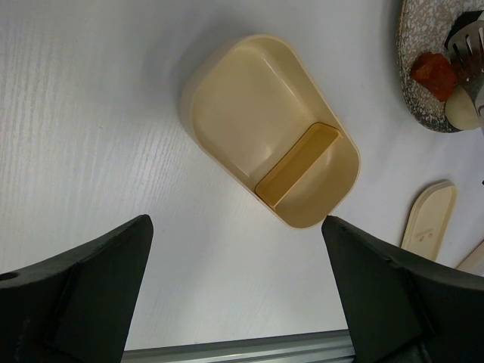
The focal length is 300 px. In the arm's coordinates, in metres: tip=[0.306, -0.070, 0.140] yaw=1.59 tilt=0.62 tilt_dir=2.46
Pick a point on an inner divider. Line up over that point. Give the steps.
Inner divider: pixel (297, 164)
Spot straight below the gripper: (179, 151)
Offset right in the picture ≈ 0.111 m
Offset up in the picture ≈ -0.020 m
Picture right, in the arm's axes = (cos(yaw), sin(yaw)) = (cos(1.59), sin(1.59)) = (-0.019, 1.000)
Picture up, in the arm's axes = (-sin(yaw), cos(yaw)) = (-1.000, -0.019)
Move = offset right * picture right + offset up * picture up = 0.111 * (-0.019, 1.000) + (-0.020) * (-1.000, -0.019) = (0.018, 0.111) m
Goal = tip + move = (0.306, -0.070) + (0.018, 0.111) = (0.324, 0.041) m
Length of the move = sqrt(0.018^2 + 0.111^2) = 0.112 m
Already lined up (within 0.02 m)? 0.112 >= 0.02, so no
